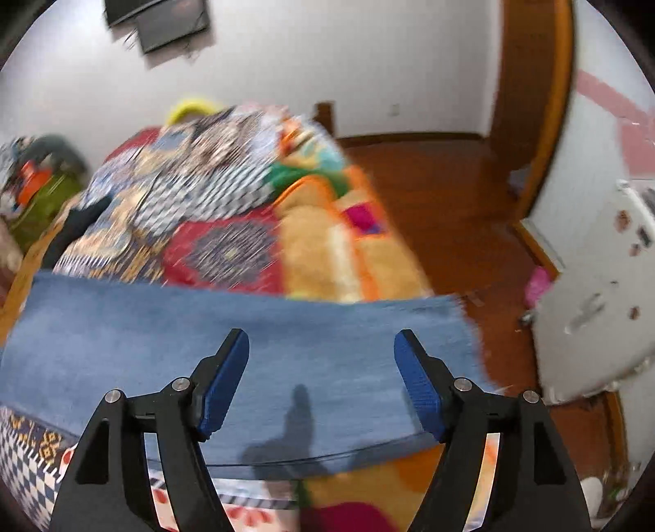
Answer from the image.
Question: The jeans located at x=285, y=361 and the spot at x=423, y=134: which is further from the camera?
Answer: the spot at x=423, y=134

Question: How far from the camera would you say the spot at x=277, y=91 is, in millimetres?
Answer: about 1187 millimetres

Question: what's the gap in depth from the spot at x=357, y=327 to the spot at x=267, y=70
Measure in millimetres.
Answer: about 849 millimetres

